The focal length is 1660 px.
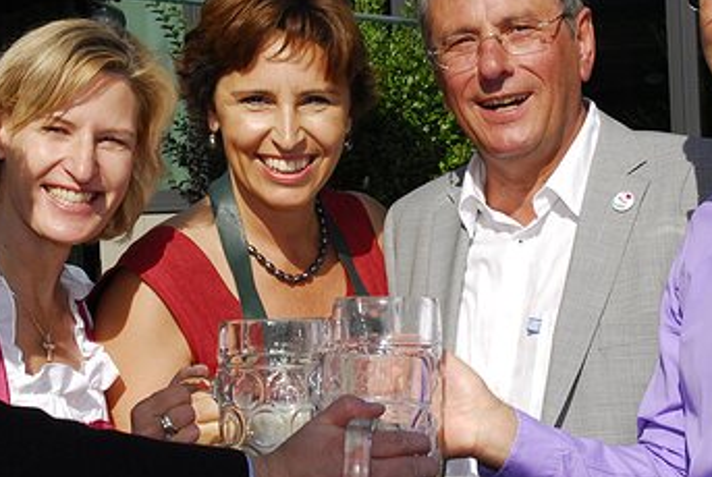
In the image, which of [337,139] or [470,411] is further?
[337,139]

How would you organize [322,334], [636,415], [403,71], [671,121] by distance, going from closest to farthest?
[322,334] < [636,415] < [403,71] < [671,121]

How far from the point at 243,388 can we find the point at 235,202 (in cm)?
86

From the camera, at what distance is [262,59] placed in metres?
3.06

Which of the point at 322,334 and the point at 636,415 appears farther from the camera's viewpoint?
the point at 636,415

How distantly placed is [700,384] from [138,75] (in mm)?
1231

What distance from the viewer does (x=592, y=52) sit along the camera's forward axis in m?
3.11

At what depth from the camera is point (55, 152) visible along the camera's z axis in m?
2.97

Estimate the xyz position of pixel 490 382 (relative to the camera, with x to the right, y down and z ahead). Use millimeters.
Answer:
(234, 250, 2881)

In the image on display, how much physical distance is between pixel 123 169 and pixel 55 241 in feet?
0.66

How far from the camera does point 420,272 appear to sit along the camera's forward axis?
9.95 feet

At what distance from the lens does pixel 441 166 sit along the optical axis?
25.3ft

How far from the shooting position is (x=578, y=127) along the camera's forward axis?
299 cm

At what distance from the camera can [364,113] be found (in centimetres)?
329

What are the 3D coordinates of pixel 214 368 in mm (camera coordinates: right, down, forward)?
(-238, 219, 2797)

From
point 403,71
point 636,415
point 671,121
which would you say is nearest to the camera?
point 636,415

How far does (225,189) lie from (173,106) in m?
0.27

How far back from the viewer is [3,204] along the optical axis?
9.91 feet

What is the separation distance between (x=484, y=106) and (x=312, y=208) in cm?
46

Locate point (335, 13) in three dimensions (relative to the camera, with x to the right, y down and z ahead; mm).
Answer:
(-39, -422, 3102)

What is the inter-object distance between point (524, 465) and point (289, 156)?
827 millimetres

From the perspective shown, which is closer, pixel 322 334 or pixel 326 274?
pixel 322 334

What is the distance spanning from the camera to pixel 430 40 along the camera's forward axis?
3.05m
